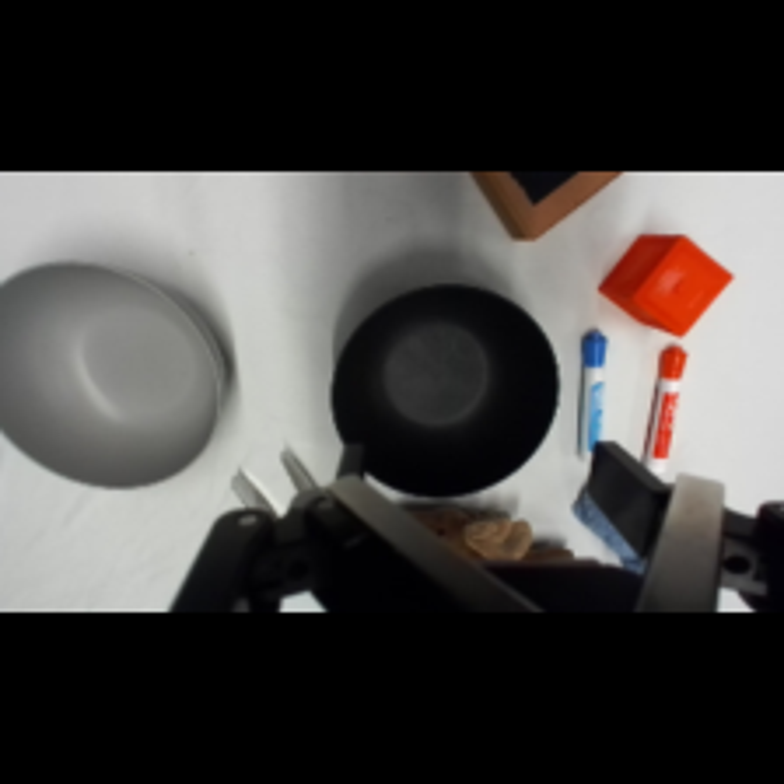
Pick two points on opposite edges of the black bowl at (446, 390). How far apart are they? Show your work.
Actual size ≈ 17.3 cm
Opposite edges: (334, 392), (558, 392)
Size in the image = 558 - 334 = 224 px
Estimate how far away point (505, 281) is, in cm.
35.4
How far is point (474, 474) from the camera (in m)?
0.359
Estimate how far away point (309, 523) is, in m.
0.104
